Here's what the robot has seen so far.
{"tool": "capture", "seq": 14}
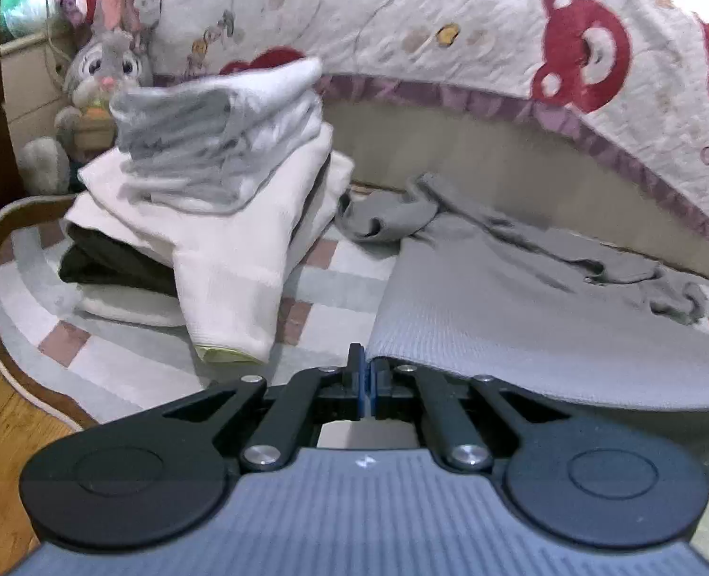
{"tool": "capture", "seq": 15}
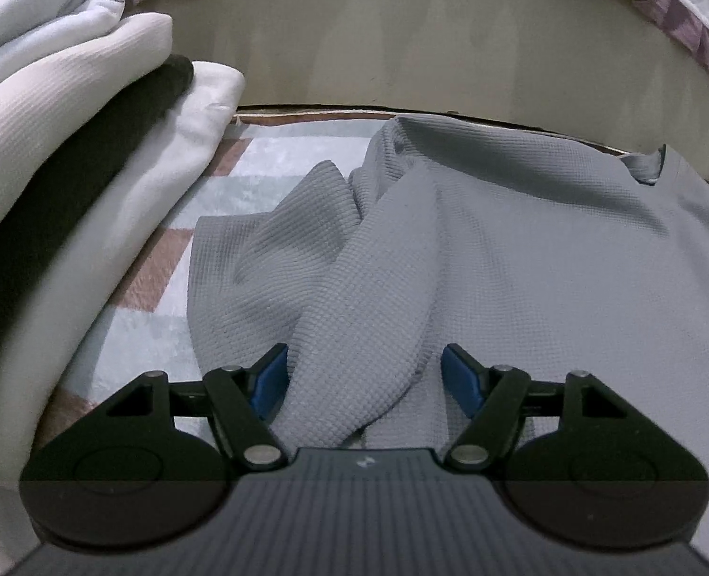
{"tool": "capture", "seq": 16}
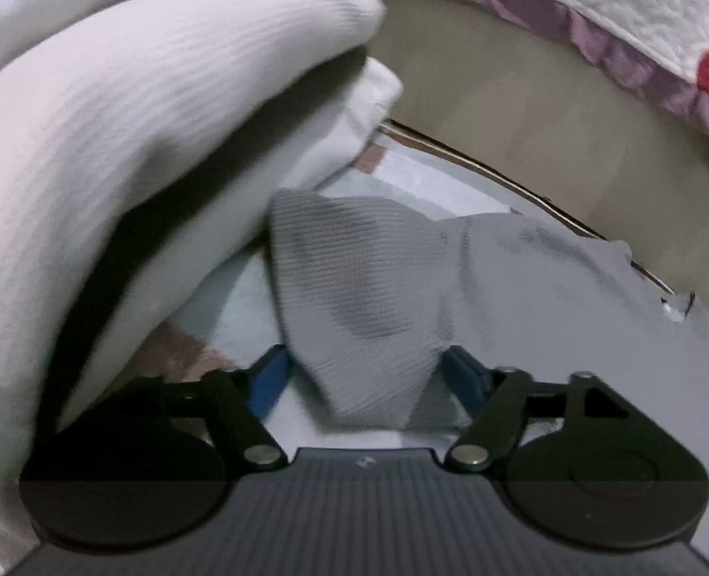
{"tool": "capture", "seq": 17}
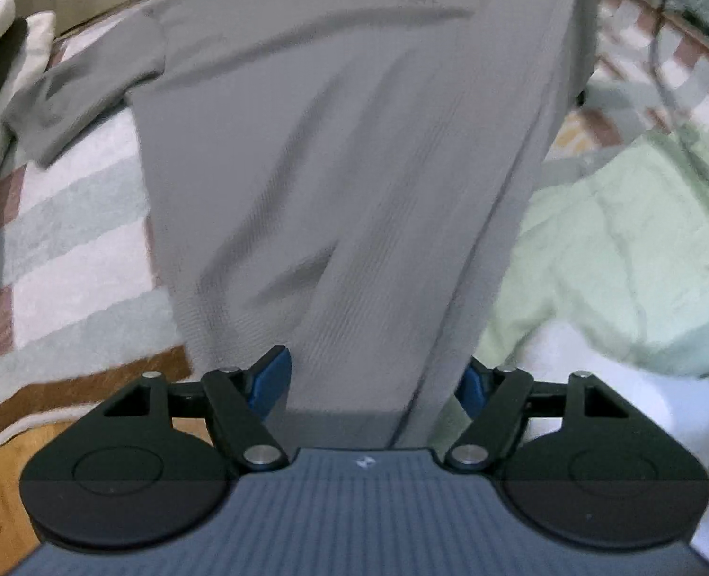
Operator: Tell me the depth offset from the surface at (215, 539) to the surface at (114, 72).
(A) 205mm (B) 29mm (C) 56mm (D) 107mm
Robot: (A)
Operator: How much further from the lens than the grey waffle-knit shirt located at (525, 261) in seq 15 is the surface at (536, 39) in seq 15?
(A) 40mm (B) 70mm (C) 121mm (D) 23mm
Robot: (B)
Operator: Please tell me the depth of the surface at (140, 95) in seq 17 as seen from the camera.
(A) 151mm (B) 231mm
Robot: (B)
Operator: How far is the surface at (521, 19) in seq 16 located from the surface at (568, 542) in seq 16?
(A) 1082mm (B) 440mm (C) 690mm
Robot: (B)
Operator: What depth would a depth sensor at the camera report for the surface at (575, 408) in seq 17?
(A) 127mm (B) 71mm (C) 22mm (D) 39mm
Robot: (B)
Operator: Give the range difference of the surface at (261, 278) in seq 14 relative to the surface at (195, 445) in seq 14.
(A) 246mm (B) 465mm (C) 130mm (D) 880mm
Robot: (A)
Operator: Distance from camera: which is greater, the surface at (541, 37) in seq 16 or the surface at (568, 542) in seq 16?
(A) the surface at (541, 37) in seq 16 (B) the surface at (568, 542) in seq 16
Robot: (A)
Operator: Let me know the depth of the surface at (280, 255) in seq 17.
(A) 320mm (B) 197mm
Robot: (B)
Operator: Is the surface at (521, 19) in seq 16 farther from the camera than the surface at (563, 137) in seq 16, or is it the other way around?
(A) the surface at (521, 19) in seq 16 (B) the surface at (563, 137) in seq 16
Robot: (B)
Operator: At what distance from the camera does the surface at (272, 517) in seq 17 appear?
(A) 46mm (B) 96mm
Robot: (A)
